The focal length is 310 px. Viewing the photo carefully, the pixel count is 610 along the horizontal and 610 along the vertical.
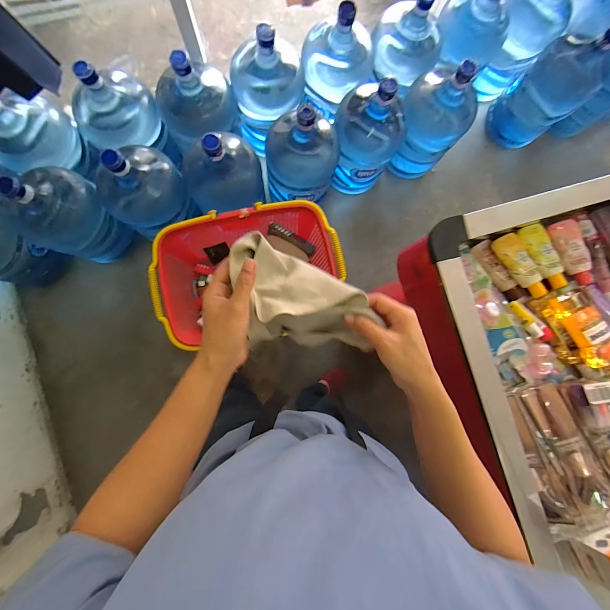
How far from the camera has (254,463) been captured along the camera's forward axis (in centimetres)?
28.2

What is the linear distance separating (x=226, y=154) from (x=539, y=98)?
4.518ft

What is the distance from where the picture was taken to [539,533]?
0.48 metres

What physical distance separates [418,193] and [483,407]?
1.25m

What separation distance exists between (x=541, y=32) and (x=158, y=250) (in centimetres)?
172.0

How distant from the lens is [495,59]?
1276 mm

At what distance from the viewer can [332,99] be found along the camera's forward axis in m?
1.22

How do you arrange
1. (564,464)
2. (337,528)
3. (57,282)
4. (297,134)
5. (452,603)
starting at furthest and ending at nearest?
(57,282)
(297,134)
(564,464)
(337,528)
(452,603)

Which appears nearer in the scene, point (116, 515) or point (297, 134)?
point (116, 515)

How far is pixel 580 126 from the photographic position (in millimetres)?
1467

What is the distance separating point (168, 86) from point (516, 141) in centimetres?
161.0

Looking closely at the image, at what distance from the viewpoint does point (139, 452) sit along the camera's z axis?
0.31 m

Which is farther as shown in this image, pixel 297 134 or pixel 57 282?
pixel 57 282

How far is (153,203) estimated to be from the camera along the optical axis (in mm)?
1210

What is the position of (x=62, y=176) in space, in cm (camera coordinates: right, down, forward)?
(-82.2, -43.5, 104.8)

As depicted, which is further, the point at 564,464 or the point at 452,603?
the point at 564,464

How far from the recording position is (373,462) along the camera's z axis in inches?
13.53

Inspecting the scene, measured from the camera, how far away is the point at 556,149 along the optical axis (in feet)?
5.13

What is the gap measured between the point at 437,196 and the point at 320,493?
1.56m

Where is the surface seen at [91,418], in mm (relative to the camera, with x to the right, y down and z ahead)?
(-928, 493, 1339)

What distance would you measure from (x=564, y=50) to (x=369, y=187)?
846mm

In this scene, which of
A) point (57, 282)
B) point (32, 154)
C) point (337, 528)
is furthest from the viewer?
point (57, 282)

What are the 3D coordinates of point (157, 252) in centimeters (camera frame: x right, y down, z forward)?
(-33.3, -11.9, 69.9)
